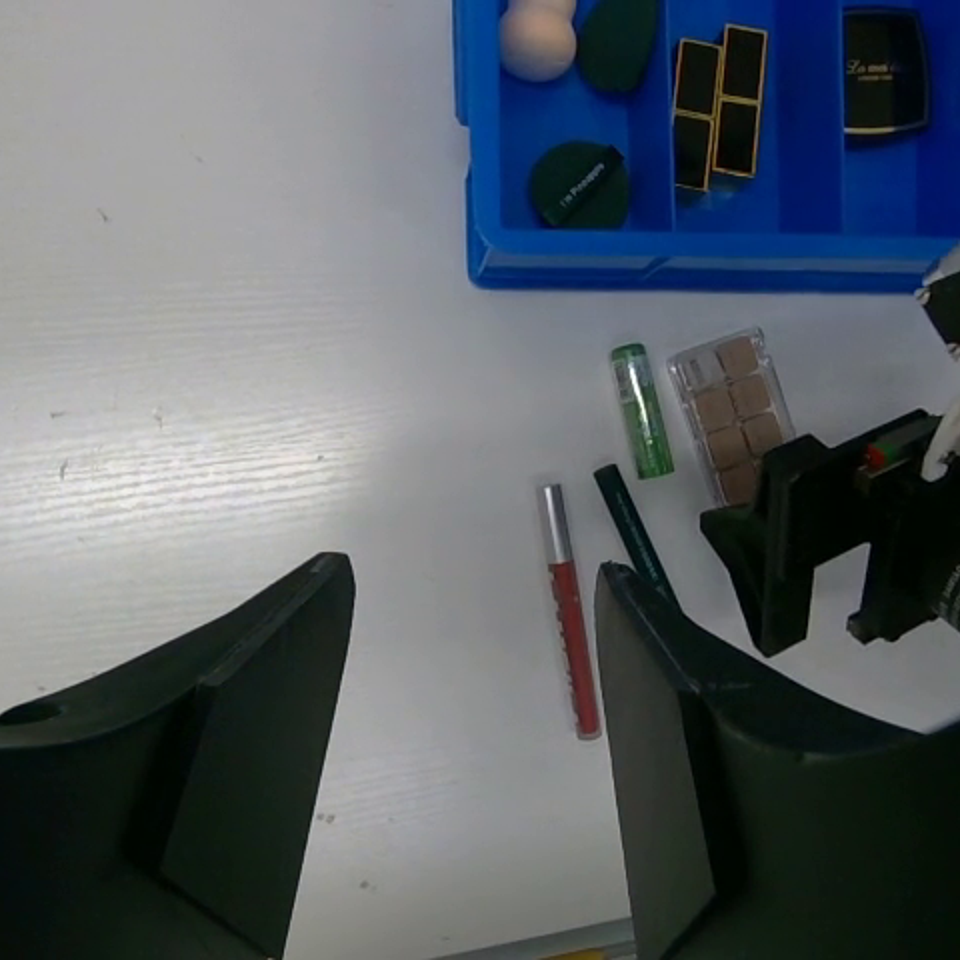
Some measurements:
does the gripper's pointing line pass within 0.7 inches of the peach egg sponge at column 539, row 35 Answer: No.
How far forward until the jaws are level with the peach egg sponge at column 539, row 35? (in inches) Leave out the unit. Answer: 12.1
